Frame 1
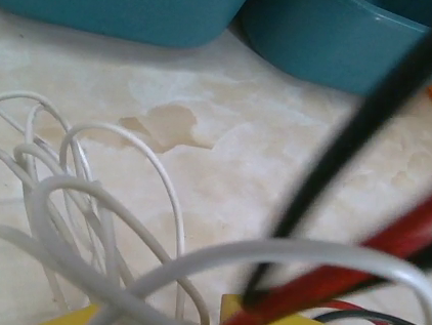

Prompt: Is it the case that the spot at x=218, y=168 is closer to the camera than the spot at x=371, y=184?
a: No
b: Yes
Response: b

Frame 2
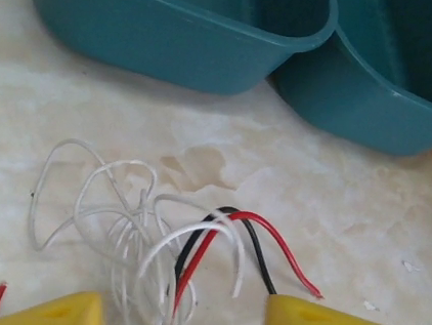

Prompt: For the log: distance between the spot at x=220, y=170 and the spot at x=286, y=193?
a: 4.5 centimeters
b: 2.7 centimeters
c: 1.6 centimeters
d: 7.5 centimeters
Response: a

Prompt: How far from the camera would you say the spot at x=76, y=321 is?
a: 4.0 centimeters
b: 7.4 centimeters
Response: b

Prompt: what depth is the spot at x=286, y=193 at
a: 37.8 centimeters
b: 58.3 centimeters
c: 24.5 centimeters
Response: c

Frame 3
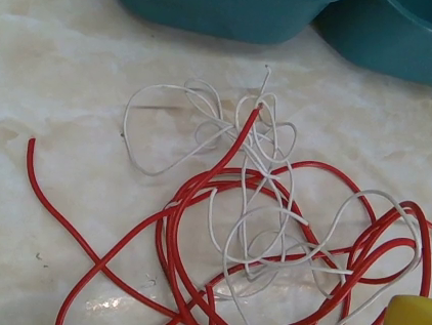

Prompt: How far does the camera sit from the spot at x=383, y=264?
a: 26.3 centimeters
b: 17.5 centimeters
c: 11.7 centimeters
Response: a

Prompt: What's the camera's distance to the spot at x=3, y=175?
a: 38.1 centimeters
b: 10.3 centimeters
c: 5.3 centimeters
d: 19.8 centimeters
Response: d

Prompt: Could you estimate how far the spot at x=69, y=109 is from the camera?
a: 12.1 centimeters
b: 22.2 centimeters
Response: b

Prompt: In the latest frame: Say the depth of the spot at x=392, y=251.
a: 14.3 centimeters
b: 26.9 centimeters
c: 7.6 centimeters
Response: b

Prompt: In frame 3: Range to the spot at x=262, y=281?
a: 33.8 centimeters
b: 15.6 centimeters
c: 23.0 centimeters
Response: c

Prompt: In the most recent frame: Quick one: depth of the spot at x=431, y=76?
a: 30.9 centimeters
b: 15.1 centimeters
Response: a

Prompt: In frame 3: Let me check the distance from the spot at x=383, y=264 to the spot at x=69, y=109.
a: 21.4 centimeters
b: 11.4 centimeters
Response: a

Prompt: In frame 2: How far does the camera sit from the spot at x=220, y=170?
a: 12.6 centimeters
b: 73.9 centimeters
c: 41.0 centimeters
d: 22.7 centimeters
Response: d

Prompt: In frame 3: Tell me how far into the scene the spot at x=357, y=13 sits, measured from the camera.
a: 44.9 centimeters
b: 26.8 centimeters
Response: b

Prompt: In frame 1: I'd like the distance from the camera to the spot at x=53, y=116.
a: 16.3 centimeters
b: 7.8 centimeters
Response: a

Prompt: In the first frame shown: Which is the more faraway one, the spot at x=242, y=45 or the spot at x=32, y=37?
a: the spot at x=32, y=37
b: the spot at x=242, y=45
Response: b

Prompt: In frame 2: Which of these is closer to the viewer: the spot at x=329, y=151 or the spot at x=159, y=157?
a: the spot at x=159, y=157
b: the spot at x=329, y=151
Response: a

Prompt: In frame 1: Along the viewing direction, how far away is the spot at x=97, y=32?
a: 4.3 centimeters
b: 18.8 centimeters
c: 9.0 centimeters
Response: b

